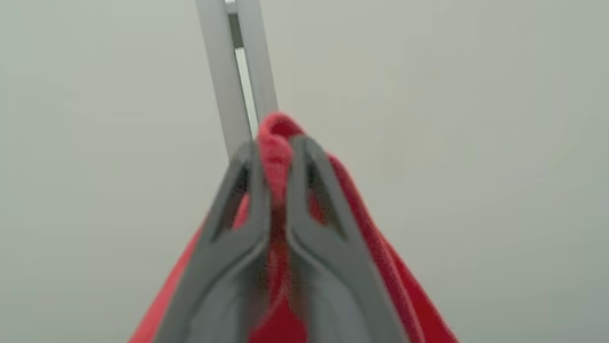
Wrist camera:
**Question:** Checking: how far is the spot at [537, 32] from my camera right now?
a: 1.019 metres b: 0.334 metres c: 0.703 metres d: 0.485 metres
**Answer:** c

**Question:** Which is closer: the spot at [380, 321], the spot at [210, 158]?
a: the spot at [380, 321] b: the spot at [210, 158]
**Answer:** a

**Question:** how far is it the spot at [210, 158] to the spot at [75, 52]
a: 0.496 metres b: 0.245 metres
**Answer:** b

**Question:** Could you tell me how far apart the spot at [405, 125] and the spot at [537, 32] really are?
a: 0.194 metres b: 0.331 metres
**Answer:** a

